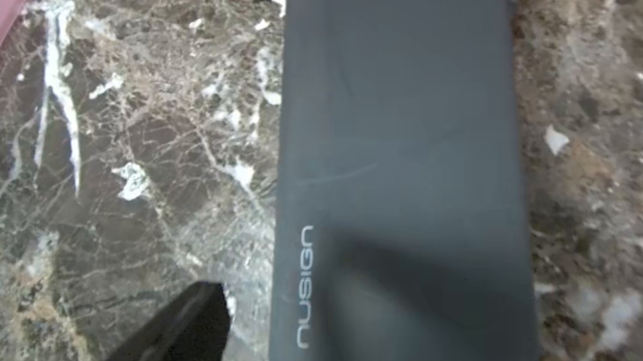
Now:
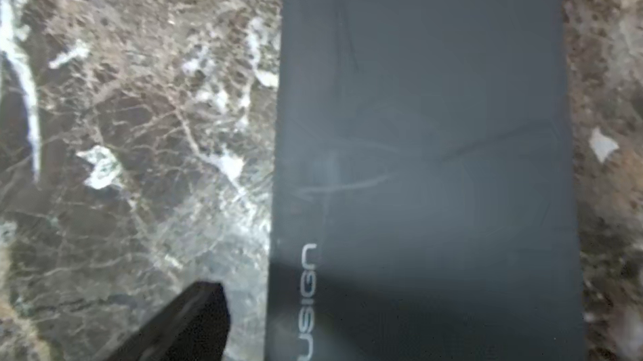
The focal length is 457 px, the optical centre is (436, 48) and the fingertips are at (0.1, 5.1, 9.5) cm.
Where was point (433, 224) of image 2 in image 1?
[407, 205]
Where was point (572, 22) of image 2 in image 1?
[527, 37]
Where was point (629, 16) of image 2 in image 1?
[574, 31]
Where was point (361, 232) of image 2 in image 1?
[349, 213]
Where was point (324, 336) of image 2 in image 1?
[318, 303]
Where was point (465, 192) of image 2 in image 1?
[432, 177]
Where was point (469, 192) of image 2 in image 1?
[435, 176]
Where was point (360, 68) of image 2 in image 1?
[348, 85]
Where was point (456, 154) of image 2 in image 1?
[424, 147]
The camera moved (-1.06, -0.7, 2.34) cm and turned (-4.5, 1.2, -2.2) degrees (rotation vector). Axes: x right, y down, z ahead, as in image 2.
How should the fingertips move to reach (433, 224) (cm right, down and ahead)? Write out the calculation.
In image 1: (407, 205)
Lens distortion: small
Corrected for the turn = (407, 205) rotated by (4.5, -1.2, 2.2) degrees = (393, 165)
Parallax in y = 165 - 224 = -59 px
Pixels from centre = 165 - 48 = 117 px
Depth = (focal length × move down - pixels from centre × move ahead) / parallax = (457 × (-0.7) - 117 × 2.34) / (-59) = (-319.9 - 273.78) / (-59) = -593.68 / (-59) = 10.1 cm
Right of the camera ≈ -0.1 cm
Down from the camera ≈ 3.6 cm
From the fingertips = (right, down, depth) - fingertips = (-0.1, 3.6, 10.1) - (0.1, 5.1, 9.5) = (-0.2, -1.5, 0.6) cm
Between the fingers? maybe
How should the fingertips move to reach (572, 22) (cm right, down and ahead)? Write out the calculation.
In image 1: (527, 37)
Lens distortion: small
Corrected for the turn = (527, 37) rotated by (4.5, -1.2, 2.2) degrees = (519, 4)
Parallax in x = 519 - 572 = -53 px
Pixels from centre = 519 - 436 = 83 px
Depth = (focal length × move right - pixels from centre × move ahead) / parallax = (457 × (-1.06) - 83 × 2.34) / (-53) = (-484.42 - 194.22) / (-53) = -678.64 / (-53) = 12.8 cm
Right of the camera = (x - centre x) × depth / focal length = (572 - 436) × 12.8 / 457 = 3.8 cm
Down from the camera = (y - centre y) × depth / focal length = (22 - 48) × 12.8 / 457 = -0.7 cm
From the fingertips = (right, down, depth) - fingertips = (3.8, -0.7, 12.8) - (0.1, 5.1, 9.5) = (3.7, -5.8, 3.3) cm
Between the fingers? no
